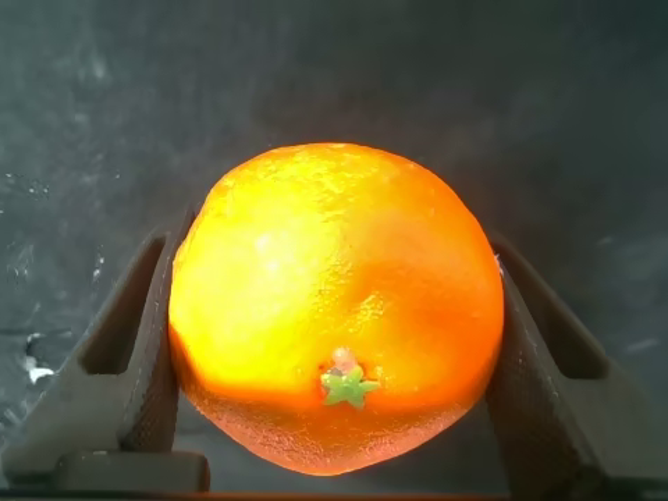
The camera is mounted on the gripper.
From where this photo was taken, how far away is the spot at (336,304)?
roughly 3.2 inches

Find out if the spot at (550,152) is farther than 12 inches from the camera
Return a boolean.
false

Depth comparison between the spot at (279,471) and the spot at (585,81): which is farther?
the spot at (279,471)

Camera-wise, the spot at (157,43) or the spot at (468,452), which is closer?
the spot at (157,43)

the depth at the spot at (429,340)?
roughly 3.4 inches

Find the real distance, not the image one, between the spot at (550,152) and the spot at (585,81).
roughly 0.9 inches

